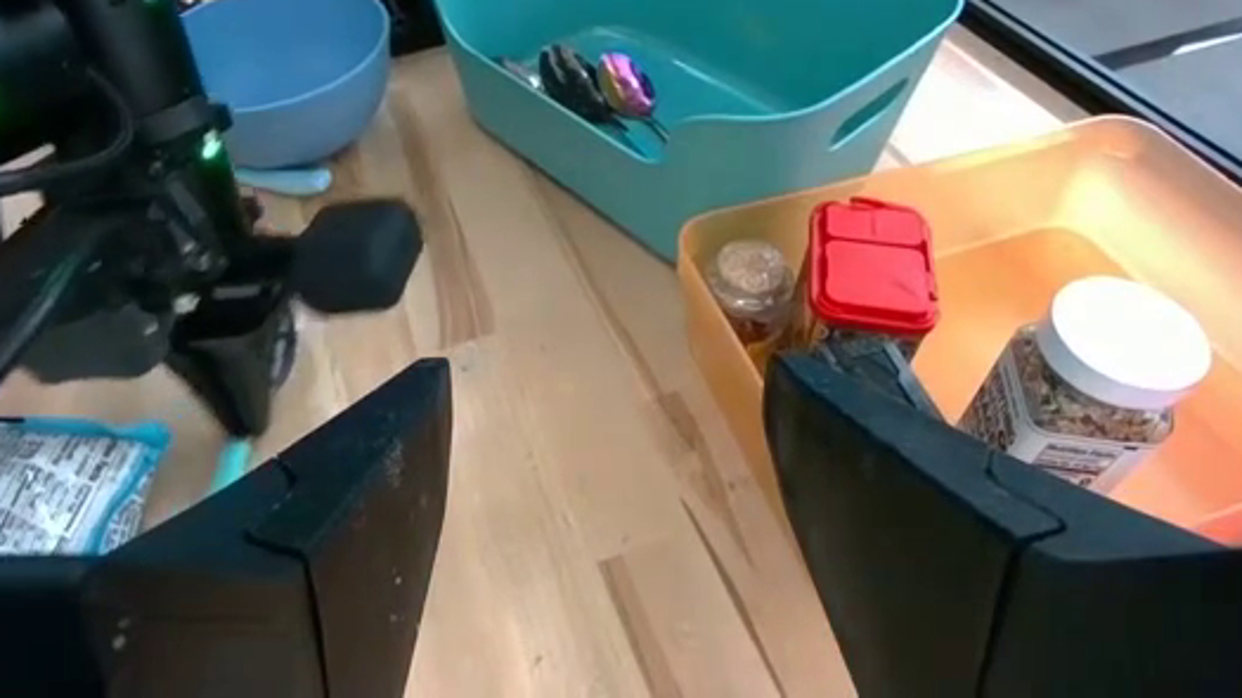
Seen from behind a backlit sign showing this photo, does the white-lidded jar at 1094,370 appear to the left or right of the red-capped jar at 869,294?
Left

Which way does the white-lidded jar at 1094,370 slide in the picture if it's pulled away from the red-capped jar at 869,294, right or left?
Right

